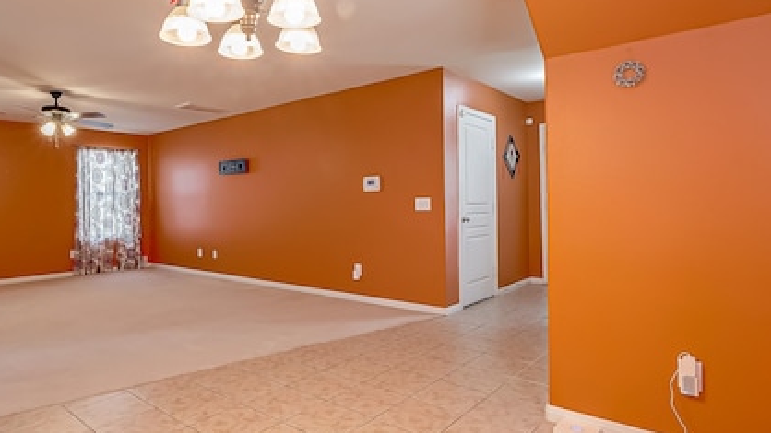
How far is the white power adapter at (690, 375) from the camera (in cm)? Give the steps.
Edges: (689, 353), (689, 397)
True size ≈ 20.0 cm
Apparent size = 397 - 353 = 44 px
Focal length ≈ 460 px
Depth = focal length * true size / apparent size = 460 * 20.0 / 44 = 209.1 cm
